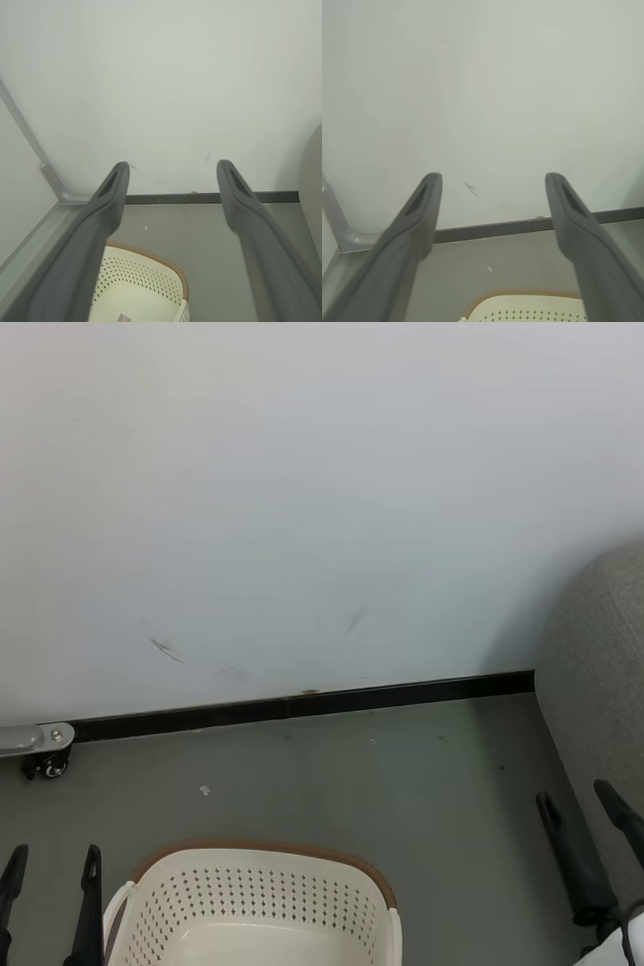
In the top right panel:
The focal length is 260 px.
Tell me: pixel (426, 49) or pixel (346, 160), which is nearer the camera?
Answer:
Pixel (426, 49) is closest.
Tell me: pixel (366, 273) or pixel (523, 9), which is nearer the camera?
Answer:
Pixel (366, 273) is closest.
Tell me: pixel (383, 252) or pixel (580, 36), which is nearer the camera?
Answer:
Pixel (383, 252) is closest.
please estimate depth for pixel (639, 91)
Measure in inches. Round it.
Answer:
Roughly 22 inches.
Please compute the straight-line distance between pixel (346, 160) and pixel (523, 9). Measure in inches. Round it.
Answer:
About 19 inches.
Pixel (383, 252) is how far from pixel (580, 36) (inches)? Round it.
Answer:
21 inches or so.
